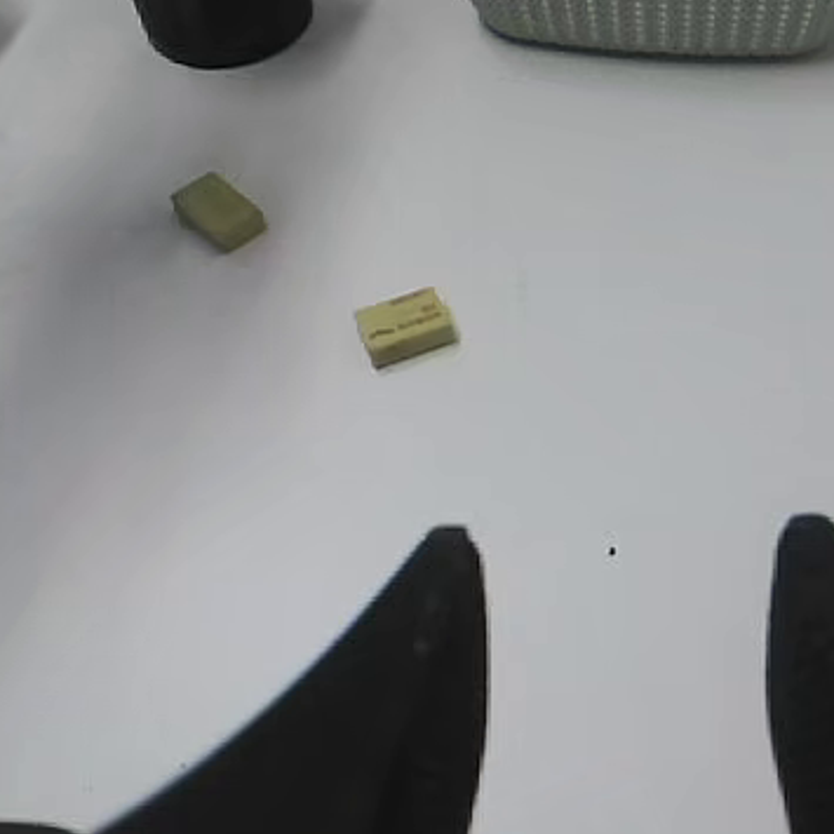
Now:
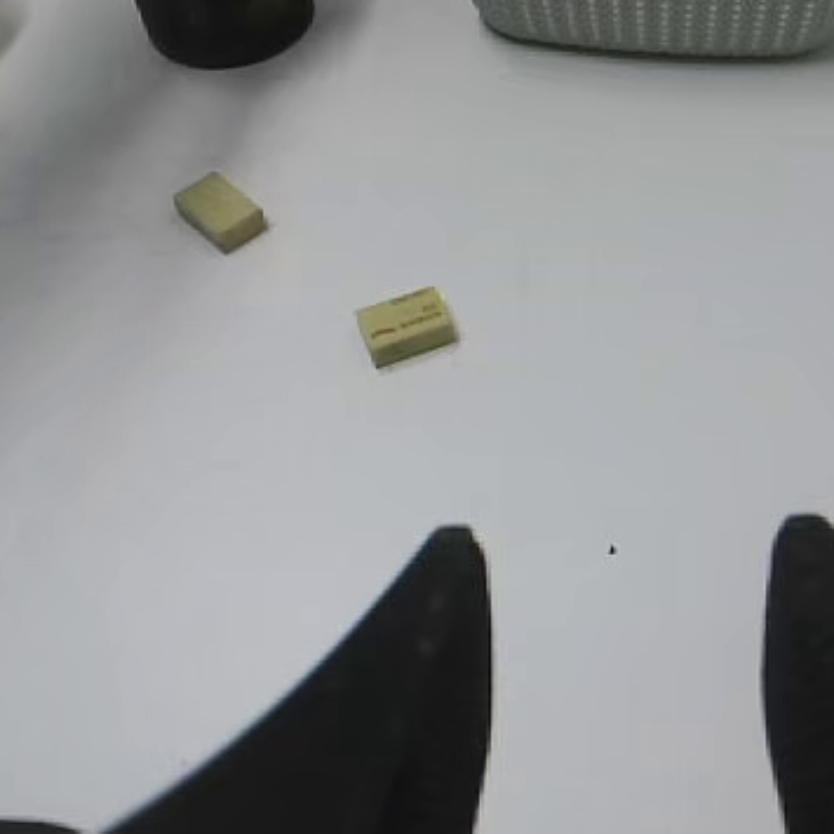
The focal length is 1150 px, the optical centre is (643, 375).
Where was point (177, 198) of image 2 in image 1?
[175, 199]
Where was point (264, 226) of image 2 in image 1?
[263, 227]
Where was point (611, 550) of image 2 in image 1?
[611, 552]
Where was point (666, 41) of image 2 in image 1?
[664, 41]
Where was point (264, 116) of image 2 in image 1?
[262, 116]
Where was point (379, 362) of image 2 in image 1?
[378, 364]
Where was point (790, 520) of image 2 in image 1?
[794, 520]
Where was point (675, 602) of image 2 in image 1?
[673, 604]
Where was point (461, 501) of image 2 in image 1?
[457, 502]
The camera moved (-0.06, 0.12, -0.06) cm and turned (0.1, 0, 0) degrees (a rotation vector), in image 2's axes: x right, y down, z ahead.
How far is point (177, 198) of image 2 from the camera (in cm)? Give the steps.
Match in image 1: (175, 199)
Lens distortion: small
Corrected for the turn = (175, 199) rotated by (-0.1, 0, 0) degrees = (175, 201)
Parallax in y = 201 - 198 = 3 px, too small to triangulate
Depth: about 45.7 cm
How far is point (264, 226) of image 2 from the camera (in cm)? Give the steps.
Match in image 1: (263, 227)
Lens distortion: small
Corrected for the turn = (263, 227) rotated by (-0.1, 0, 0) degrees = (263, 229)
Parallax in y = 229 - 226 = 3 px, too small to triangulate
Depth: about 45.8 cm
